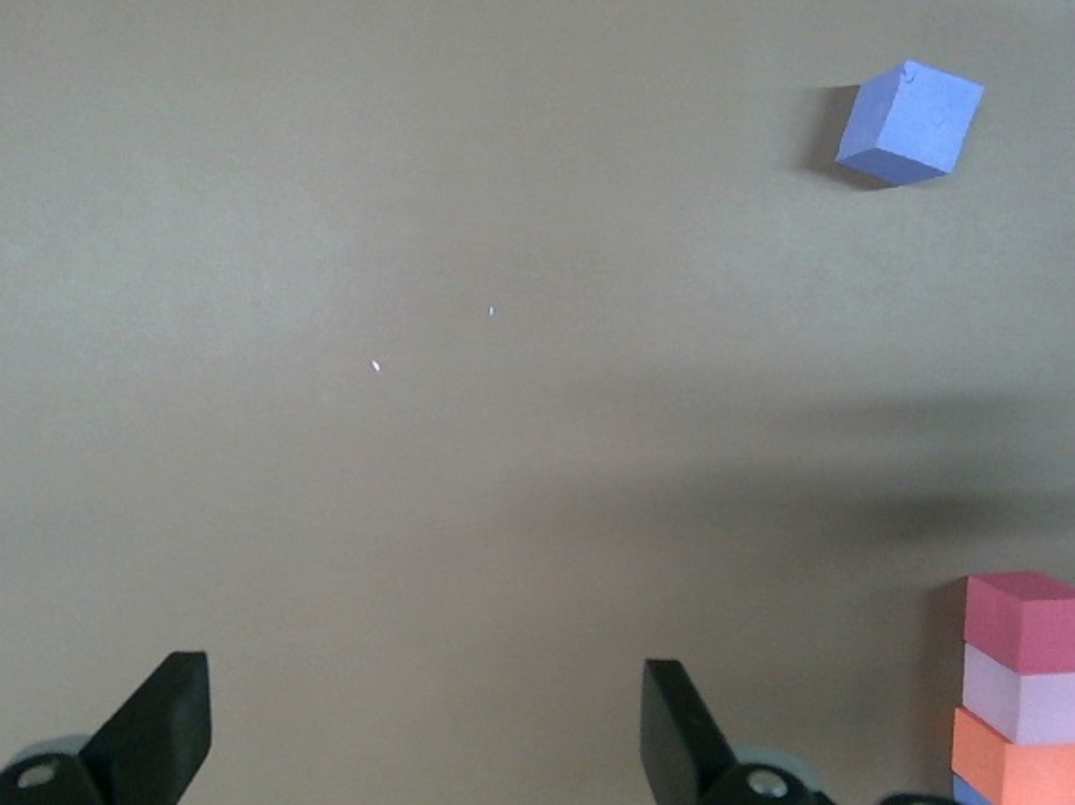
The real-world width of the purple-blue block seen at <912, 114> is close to 81 mm.
